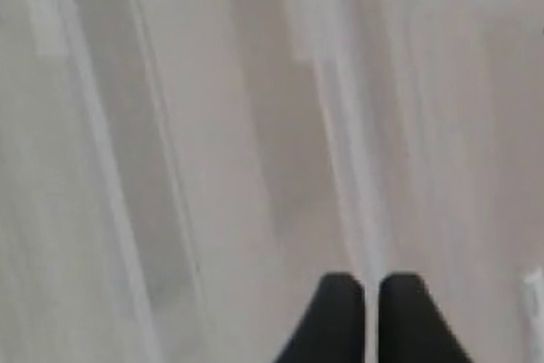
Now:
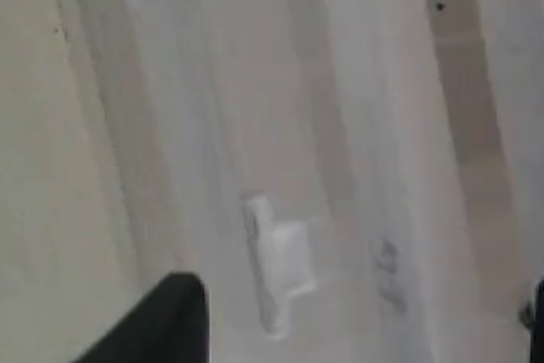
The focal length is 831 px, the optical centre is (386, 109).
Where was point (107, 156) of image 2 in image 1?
out of view
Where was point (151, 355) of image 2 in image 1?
on the gripper
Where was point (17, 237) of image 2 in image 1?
out of view
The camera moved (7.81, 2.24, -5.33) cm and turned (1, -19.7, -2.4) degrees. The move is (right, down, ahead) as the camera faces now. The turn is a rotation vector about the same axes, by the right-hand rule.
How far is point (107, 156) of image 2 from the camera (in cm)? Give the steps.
Match in image 1: out of view, so can't triangulate
Estimated depth ≈ 32.1 cm
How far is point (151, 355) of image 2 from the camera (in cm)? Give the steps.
Match in image 1: it moves with the camera, so can't triangulate
Estimated depth ≈ 9.1 cm
